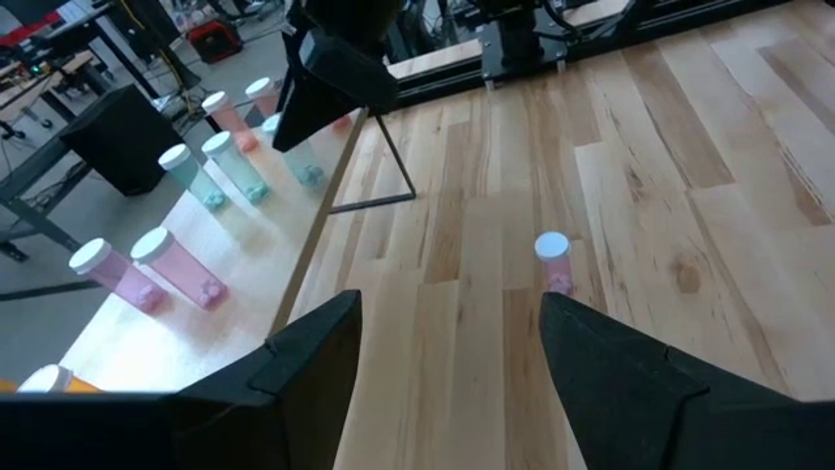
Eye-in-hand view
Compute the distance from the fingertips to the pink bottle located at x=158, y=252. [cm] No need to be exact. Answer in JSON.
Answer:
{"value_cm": 24}
